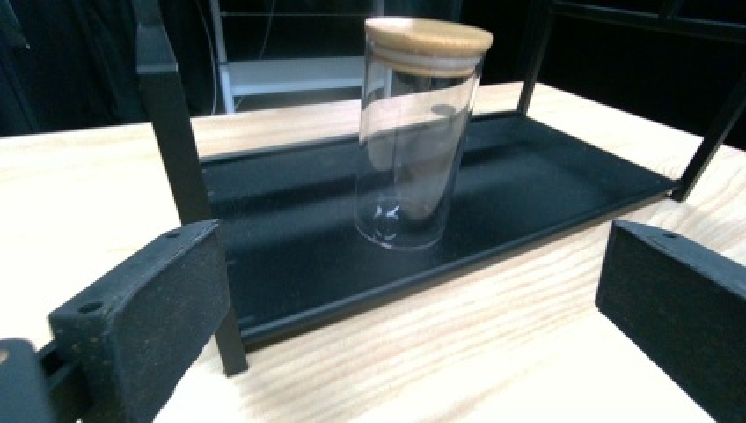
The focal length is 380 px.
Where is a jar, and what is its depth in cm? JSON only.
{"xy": [414, 150], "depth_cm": 20.9}
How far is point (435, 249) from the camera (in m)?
0.251
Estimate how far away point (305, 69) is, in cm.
183.5
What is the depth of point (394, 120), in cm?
20.3
